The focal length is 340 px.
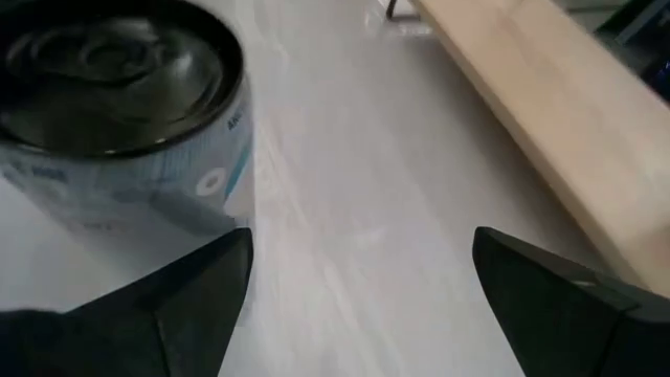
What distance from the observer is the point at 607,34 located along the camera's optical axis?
2.273 m

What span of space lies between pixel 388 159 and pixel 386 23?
0.650ft

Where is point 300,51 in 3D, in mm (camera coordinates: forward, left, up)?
(331, 34, 134)

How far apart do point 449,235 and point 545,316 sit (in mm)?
180

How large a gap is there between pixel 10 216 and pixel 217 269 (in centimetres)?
20.3

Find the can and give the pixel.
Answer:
(115, 115)

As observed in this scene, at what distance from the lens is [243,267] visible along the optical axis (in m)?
0.095

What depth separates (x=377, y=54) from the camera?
352mm

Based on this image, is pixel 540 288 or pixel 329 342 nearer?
pixel 540 288

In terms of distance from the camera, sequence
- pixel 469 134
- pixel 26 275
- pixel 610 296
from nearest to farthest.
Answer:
pixel 610 296 → pixel 26 275 → pixel 469 134

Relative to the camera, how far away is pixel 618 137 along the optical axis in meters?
0.283

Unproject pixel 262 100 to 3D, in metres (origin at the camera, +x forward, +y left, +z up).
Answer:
(0.287, 0.062, 0.076)

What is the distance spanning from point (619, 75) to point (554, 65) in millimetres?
76

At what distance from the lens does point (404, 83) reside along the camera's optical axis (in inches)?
13.22

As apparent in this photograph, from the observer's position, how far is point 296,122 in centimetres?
28.1

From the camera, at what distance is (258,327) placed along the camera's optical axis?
0.193m

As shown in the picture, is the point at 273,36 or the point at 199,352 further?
the point at 273,36

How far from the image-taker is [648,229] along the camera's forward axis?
0.759 ft
